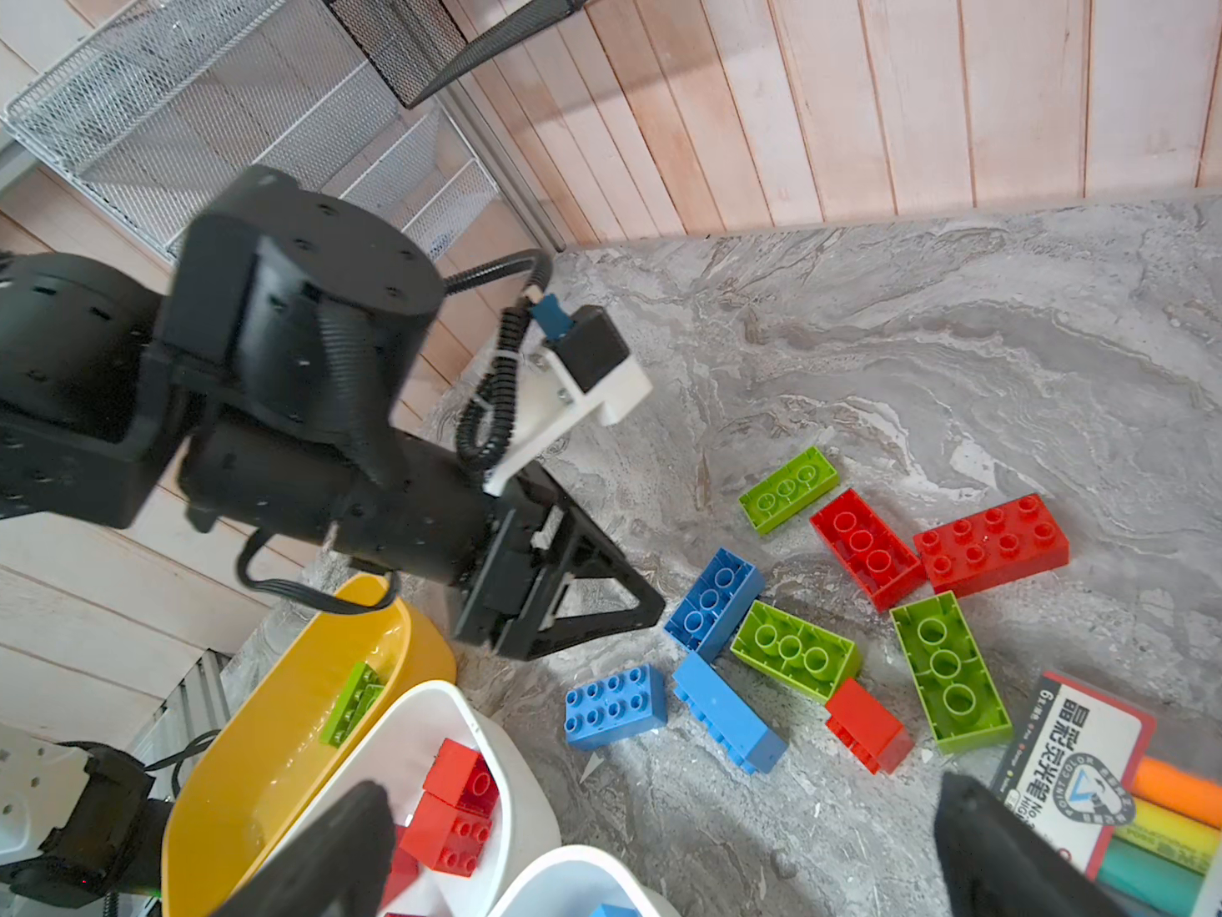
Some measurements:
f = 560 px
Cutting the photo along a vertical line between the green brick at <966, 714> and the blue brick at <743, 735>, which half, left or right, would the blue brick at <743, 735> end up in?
left
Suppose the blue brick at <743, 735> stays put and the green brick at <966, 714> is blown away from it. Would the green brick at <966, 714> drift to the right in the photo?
yes
